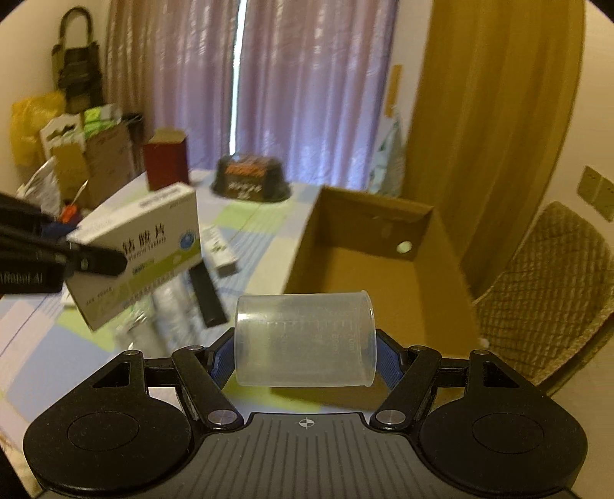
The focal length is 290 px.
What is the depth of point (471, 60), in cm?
49.8
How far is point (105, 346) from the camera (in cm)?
32.9
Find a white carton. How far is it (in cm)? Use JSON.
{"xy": [156, 229], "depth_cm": 19.0}
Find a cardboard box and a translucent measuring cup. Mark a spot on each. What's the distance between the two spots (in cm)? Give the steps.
Cardboard box: pixel (418, 293), depth: about 48.9 cm
Translucent measuring cup: pixel (291, 340), depth: about 12.7 cm
Difference across the image: about 21.0 cm
Depth difference = 48.9 - 12.7 = 36.2 cm
Distance = sqrt(difference across the image^2 + depth difference^2) = sqrt(21.0^2 + 36.2^2) = 41.9 cm
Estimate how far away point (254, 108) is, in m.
1.449
